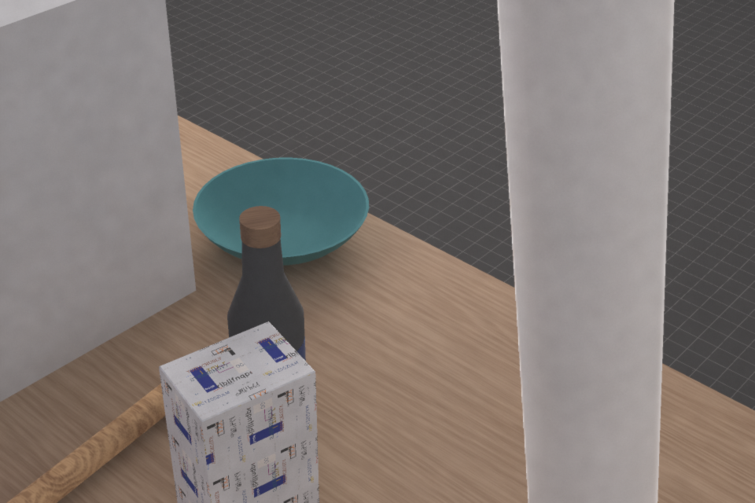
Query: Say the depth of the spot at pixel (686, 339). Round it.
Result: 212 cm
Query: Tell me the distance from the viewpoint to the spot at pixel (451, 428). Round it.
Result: 101 cm
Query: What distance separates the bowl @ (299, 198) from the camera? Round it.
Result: 127 cm
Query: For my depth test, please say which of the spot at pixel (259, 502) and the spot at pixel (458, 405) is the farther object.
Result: the spot at pixel (458, 405)
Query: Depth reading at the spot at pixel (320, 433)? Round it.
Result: 100 cm
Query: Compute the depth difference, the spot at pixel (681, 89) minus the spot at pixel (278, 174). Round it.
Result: 159 cm
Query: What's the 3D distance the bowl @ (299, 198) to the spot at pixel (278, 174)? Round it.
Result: 4 cm
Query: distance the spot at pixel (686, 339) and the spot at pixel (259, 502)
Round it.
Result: 143 cm
